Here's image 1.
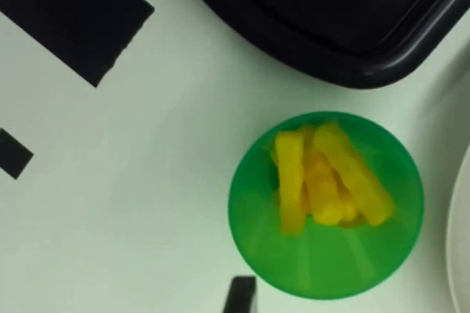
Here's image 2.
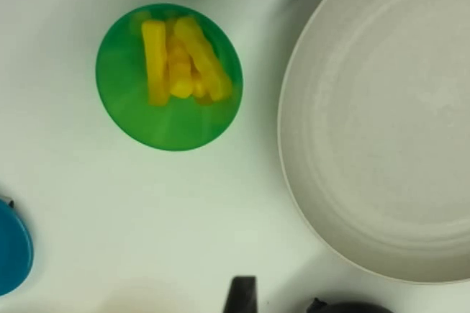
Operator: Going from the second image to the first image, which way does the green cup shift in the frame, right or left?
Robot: Right.
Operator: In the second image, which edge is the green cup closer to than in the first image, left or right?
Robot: Left.
